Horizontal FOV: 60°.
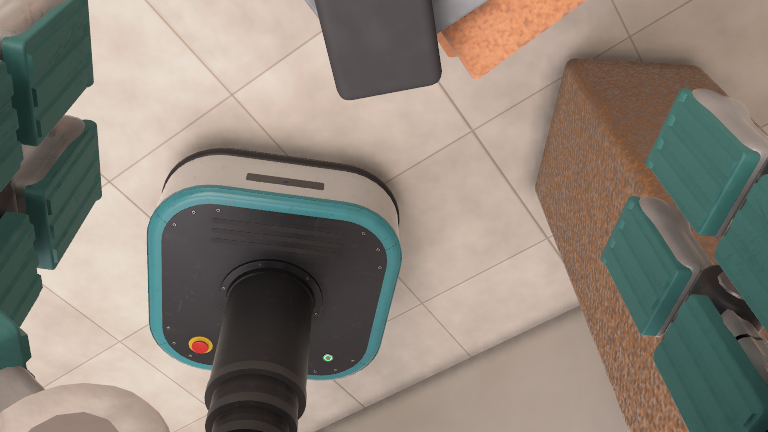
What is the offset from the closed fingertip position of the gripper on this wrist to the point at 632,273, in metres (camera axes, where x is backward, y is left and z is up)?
(-0.004, -0.057, -0.029)

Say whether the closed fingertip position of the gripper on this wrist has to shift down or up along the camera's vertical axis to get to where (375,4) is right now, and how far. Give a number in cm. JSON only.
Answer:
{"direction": "up", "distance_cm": 11.0}

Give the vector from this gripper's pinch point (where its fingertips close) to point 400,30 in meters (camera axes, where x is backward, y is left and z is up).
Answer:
(-0.263, -0.011, 0.097)

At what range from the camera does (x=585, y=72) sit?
116.7 centimetres

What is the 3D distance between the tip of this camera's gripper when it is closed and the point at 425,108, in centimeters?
115.6

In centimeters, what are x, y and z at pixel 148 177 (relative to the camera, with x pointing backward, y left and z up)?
(-135.5, 47.6, 7.8)

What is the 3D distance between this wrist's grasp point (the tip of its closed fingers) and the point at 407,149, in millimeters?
1196

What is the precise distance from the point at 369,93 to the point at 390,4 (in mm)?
60

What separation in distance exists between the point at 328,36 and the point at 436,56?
0.227 feet

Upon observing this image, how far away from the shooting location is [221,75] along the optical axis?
48.51 inches

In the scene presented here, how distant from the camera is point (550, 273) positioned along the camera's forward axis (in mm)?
1542

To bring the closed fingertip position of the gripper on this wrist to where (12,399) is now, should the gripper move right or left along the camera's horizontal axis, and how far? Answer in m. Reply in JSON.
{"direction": "left", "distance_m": 0.032}

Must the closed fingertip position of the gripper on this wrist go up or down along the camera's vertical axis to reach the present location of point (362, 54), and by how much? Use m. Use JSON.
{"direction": "up", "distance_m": 0.085}

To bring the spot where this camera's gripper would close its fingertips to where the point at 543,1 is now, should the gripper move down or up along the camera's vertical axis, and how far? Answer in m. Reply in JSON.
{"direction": "up", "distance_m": 0.126}

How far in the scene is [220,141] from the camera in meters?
1.312

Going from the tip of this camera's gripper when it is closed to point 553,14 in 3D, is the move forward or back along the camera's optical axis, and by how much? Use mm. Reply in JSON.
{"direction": "forward", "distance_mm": 302}

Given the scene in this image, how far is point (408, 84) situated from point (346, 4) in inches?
2.56

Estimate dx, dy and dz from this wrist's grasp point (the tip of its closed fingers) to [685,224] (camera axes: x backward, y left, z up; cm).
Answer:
(-0.3, -6.9, -1.8)

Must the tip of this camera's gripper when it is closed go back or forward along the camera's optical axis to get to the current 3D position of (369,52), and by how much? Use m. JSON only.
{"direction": "forward", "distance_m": 0.271}

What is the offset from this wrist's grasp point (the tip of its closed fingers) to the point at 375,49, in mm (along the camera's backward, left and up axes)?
(-270, 5, 87)
